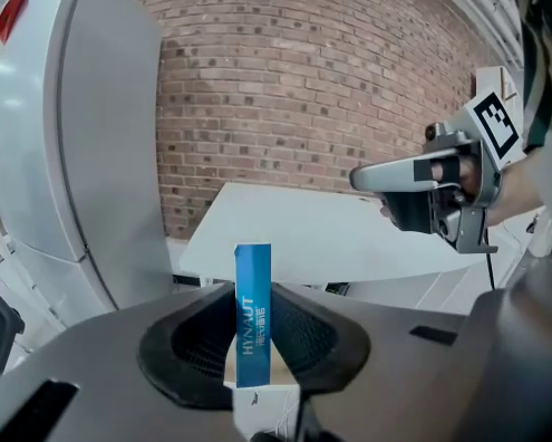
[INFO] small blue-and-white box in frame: yes
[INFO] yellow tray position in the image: not found
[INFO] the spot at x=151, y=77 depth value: 0.433 m
